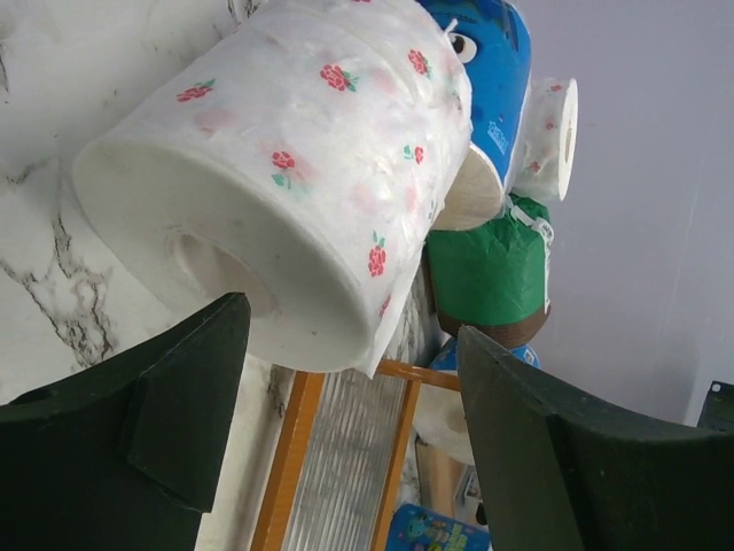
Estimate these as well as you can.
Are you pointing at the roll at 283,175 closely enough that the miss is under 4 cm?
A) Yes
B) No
B) No
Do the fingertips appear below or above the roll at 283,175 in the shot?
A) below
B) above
A) below
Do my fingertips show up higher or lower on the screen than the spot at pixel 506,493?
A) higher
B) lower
A) higher
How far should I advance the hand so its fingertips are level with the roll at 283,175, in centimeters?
1.4 cm.
